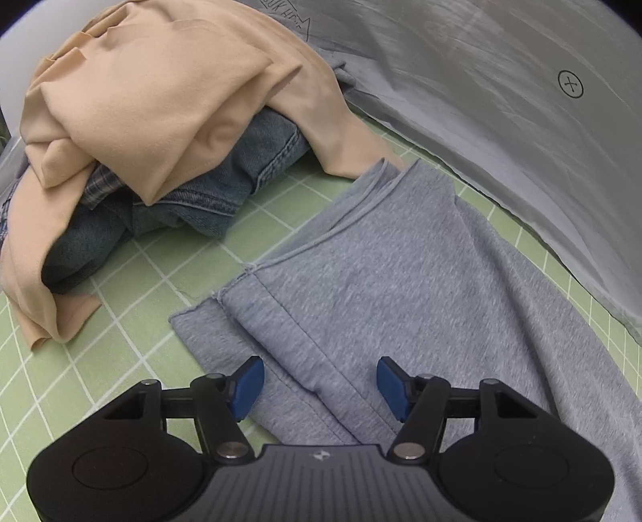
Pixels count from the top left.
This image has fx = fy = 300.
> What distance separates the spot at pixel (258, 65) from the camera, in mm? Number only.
130
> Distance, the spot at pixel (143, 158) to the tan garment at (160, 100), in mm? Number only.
32
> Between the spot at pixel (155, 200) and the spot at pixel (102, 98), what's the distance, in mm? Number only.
72
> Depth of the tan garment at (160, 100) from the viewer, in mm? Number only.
114
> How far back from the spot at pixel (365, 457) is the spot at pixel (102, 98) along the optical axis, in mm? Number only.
45
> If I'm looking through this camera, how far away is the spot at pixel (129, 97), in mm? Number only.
108
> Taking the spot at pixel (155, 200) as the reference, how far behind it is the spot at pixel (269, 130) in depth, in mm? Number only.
33
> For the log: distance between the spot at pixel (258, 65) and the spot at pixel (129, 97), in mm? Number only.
73
